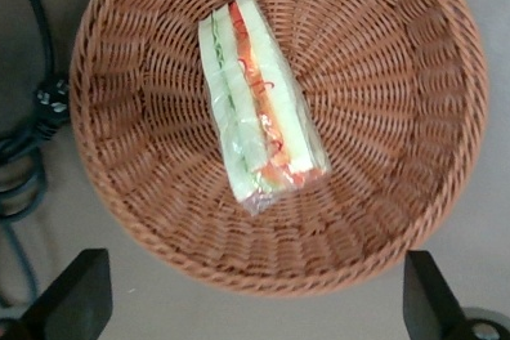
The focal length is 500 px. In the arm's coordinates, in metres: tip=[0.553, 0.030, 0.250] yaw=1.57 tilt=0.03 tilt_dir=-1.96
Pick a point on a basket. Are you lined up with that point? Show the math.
Basket: pixel (425, 37)
Where the gripper would land: (281, 156)
Error right in the image ≈ 0.101 m
Error up in the image ≈ 0.062 m
Image right, in the arm's axes = (cos(yaw), sin(yaw)) = (cos(1.57), sin(1.57)) = (0.001, 1.000)
Image up, in the arm's axes = (-sin(yaw), cos(yaw)) = (-1.000, 0.001)
Move = error right × image right + error up × image up = 0.101 × (0.001, 1.000) + 0.062 × (-1.000, 0.001) = (-0.062, 0.101) m
New position = tip + move = (0.553, 0.030) + (-0.062, 0.101) = (0.491, 0.131) m
Length of the move = √((-0.062)² + 0.101²) = 0.119 m
Lined up (within 0.02 m)? 0.119 ≥ 0.02, so no
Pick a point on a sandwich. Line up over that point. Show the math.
Sandwich: pixel (256, 103)
Where the gripper would land: (281, 156)
Error right in the image ≈ -0.016 m
Error up in the image ≈ 0.026 m
Image right, in the arm's axes = (cos(yaw), sin(yaw)) = (cos(1.57), sin(1.57)) = (0.001, 1.000)
Image up, in the arm's axes = (-sin(yaw), cos(yaw)) = (-1.000, 0.001)
Move = error right × image right + error up × image up = -0.016 × (0.001, 1.000) + 0.026 × (-1.000, 0.001) = (-0.026, -0.016) m
New position = tip + move = (0.553, 0.030) + (-0.026, -0.016) = (0.527, 0.014) m
Length of the move = √((-0.026)² + (-0.016)²) = 0.031 m
Lined up already (within 0.02 m)? 0.031 ≥ 0.02, so no
